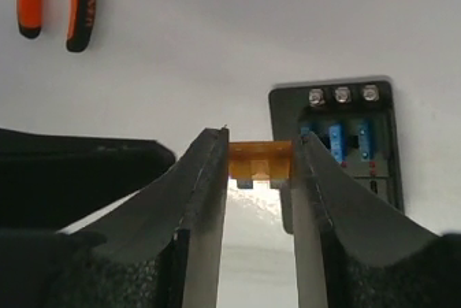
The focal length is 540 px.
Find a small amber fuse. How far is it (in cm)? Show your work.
Location: (263, 159)
Edges: (261, 141), (261, 181)
Size in pixels = 181 - 141 = 40 px
Physical size ~ 1.1 cm
Distance from the camera = focal length * physical size / size in pixels = 540 * 1.1 / 40 = 14.8 cm
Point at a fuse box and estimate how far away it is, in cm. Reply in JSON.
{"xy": [357, 140], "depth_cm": 27.3}
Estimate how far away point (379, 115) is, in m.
0.270
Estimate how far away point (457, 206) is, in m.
0.276
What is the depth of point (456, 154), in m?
0.273
